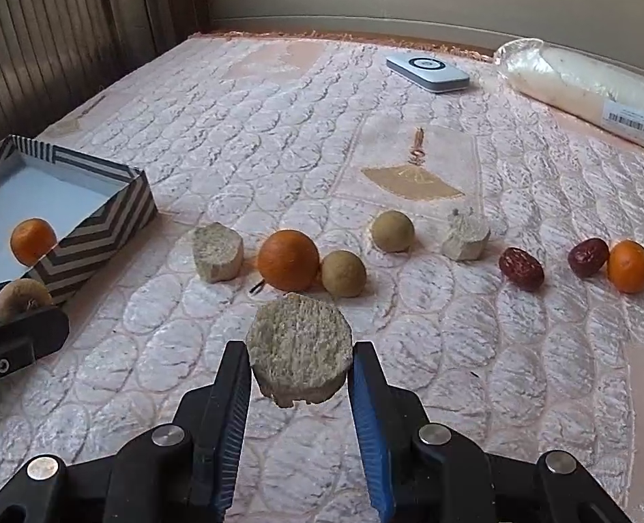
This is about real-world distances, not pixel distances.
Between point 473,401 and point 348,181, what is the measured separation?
7.02 inches

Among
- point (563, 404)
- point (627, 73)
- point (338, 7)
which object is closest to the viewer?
point (563, 404)

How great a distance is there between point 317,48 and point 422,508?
558 mm

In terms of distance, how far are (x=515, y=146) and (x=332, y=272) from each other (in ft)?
0.75

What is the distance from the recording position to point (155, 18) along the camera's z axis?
2.196 ft

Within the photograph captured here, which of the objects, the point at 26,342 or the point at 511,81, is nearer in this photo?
the point at 26,342

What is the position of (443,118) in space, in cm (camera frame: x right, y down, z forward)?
(11.5, -13.2, 36.6)

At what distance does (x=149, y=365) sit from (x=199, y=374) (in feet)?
0.09

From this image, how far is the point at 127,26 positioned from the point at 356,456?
76.7 centimetres

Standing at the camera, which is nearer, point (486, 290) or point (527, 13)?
point (486, 290)

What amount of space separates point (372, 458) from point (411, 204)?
0.21 meters

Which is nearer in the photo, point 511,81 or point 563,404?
point 563,404

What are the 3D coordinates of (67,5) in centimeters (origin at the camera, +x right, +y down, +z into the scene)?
(-39.4, -40.5, 48.0)

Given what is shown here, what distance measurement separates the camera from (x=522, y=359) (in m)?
0.19

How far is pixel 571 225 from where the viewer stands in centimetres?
25.9

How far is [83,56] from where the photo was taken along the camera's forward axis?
55.1 centimetres

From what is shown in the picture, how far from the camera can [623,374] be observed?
0.18 metres

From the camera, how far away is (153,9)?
0.65 metres

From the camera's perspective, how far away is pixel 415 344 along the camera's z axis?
0.20m

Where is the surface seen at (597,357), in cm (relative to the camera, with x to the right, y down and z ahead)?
(14.8, 5.2, 18.6)

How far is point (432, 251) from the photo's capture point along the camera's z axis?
0.25m

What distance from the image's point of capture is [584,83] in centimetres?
33.2

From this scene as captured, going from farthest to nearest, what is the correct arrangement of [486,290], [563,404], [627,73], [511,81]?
[511,81] > [627,73] > [486,290] > [563,404]
